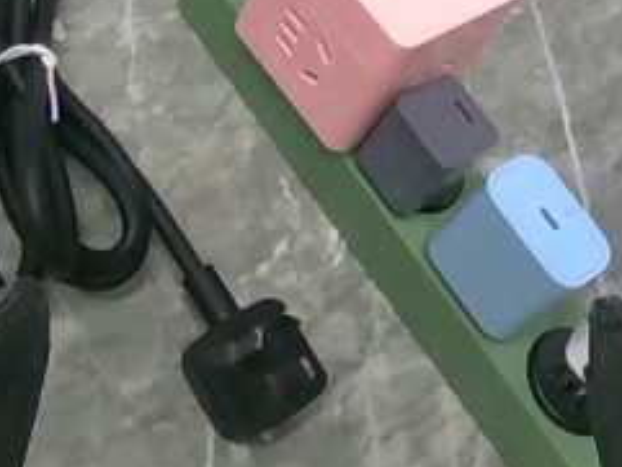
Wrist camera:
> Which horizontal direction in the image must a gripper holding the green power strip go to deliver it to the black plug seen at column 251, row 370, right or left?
left
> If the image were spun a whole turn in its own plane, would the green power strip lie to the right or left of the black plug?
right
